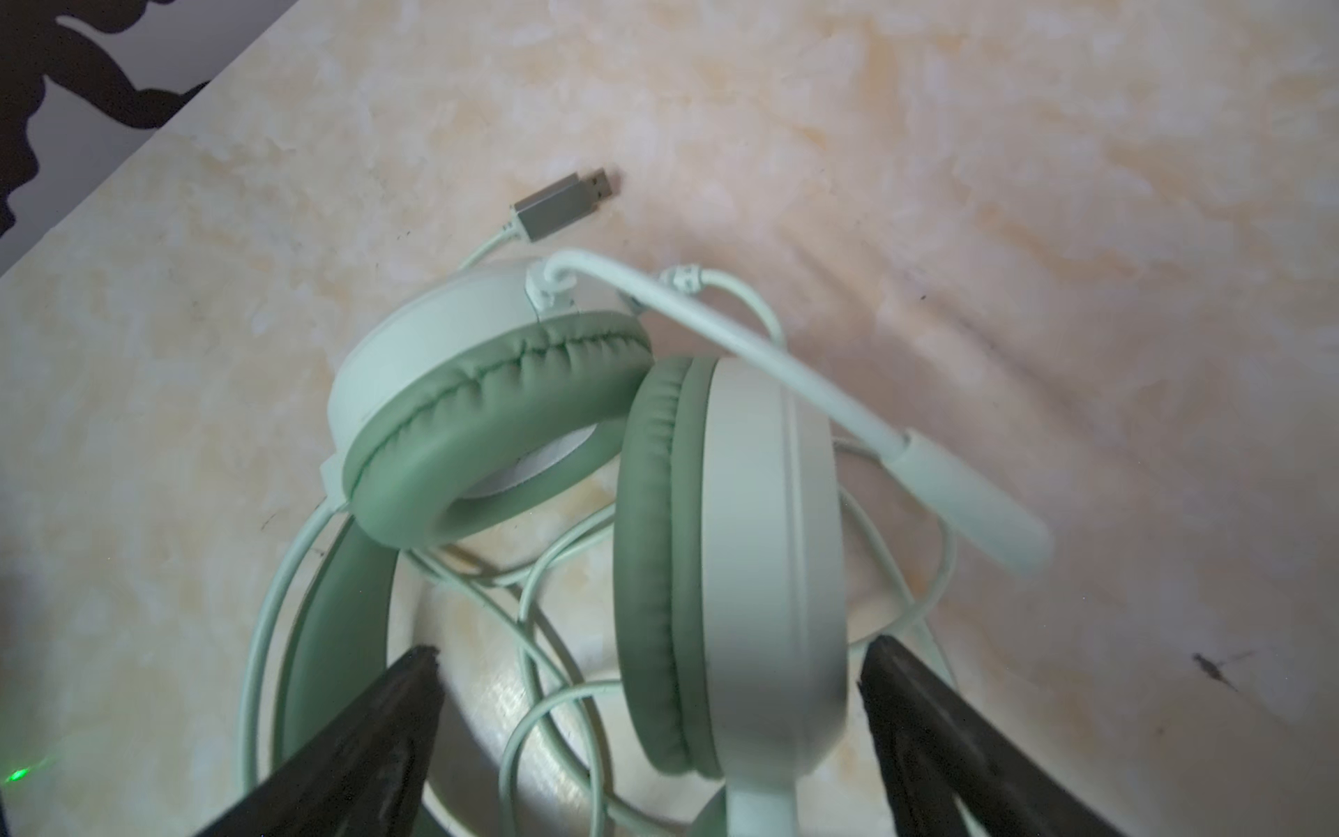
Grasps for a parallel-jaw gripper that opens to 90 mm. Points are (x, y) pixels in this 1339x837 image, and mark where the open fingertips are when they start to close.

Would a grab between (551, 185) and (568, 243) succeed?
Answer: Yes

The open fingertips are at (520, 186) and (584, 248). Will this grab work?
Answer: Yes

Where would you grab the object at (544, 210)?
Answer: [[545, 163], [580, 264]]

